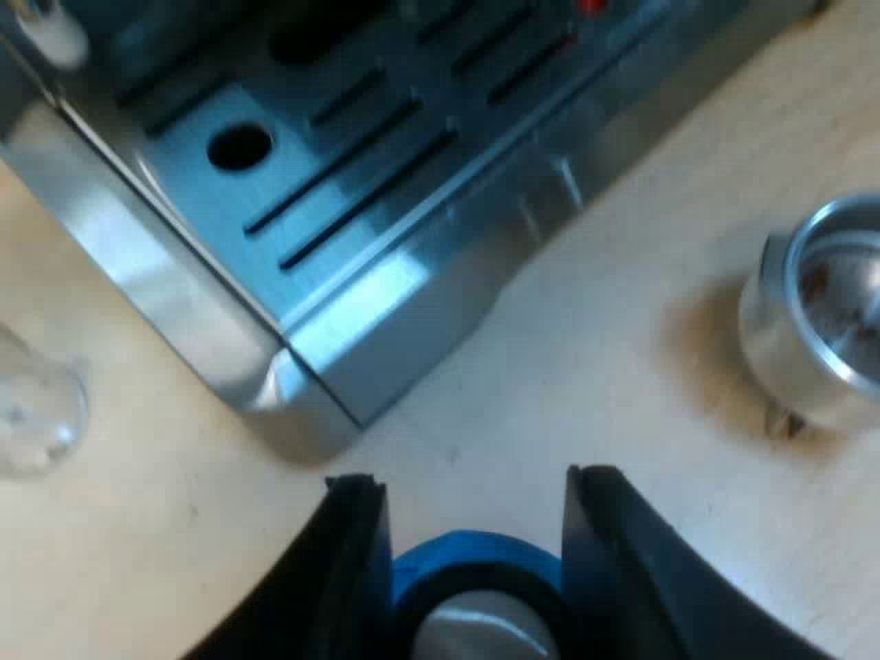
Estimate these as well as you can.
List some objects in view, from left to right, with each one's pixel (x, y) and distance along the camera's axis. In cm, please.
- clear glass: [43, 403]; 25.6 cm
- silver espresso machine: [312, 204]; 23.6 cm
- stainless steel cup: [810, 308]; 22.6 cm

